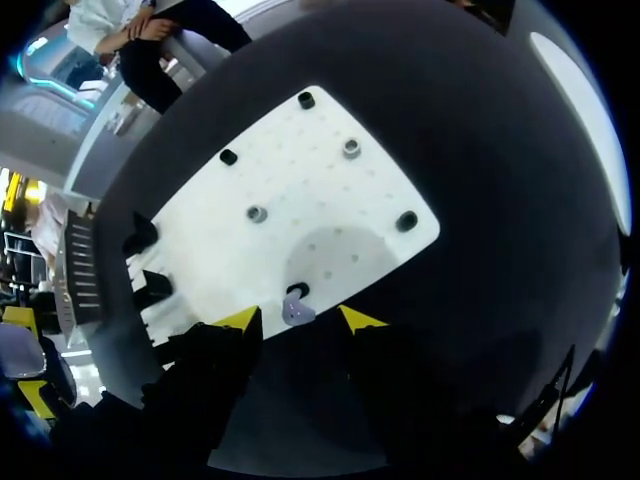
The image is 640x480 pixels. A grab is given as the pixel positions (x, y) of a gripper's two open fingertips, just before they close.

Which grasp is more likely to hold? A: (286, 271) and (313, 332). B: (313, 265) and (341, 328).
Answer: A

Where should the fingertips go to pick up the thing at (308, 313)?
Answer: [[275, 280], [331, 323]]

